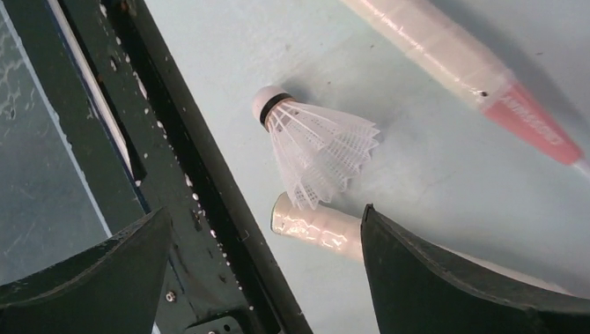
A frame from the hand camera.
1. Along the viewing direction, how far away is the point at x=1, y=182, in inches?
It's 17.2 in away.
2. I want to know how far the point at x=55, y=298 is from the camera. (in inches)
Somewhere near 2.6 in.
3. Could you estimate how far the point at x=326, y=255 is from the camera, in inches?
The camera is 10.5 in from the point at x=326, y=255.
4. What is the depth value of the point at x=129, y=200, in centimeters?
The point at x=129, y=200 sits about 33.7 cm away.
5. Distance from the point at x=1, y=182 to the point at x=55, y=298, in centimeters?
48.8 cm
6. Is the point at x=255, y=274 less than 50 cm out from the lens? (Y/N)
Y
